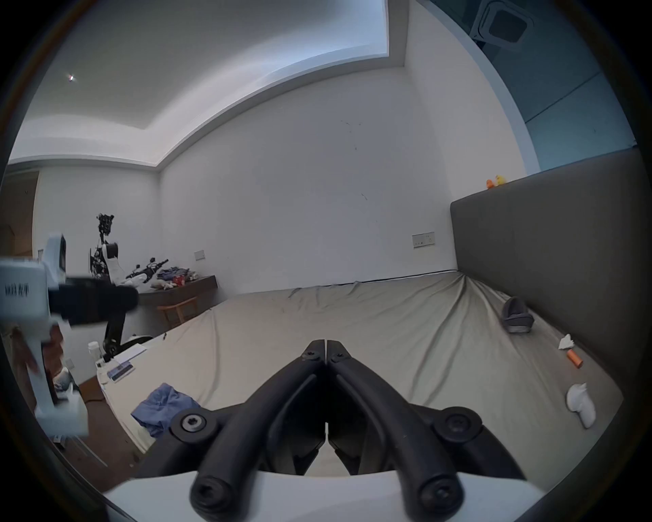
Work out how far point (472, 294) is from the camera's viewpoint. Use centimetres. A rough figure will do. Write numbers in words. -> seventy-eight centimetres
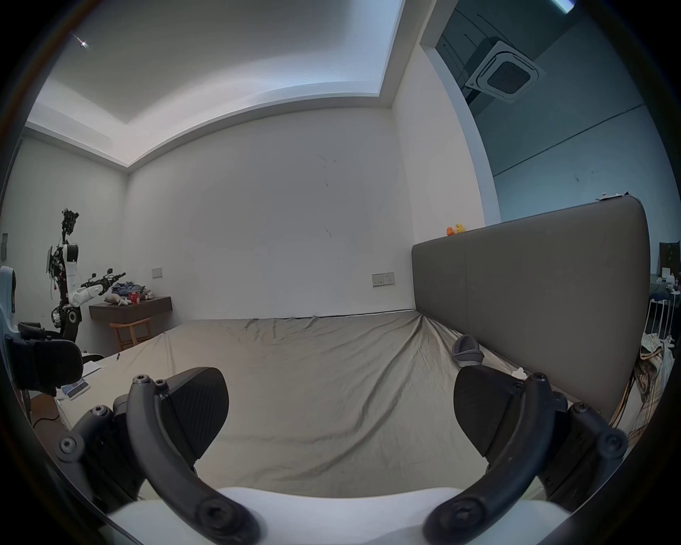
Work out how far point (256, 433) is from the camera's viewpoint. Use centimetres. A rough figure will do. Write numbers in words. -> thirty-eight centimetres
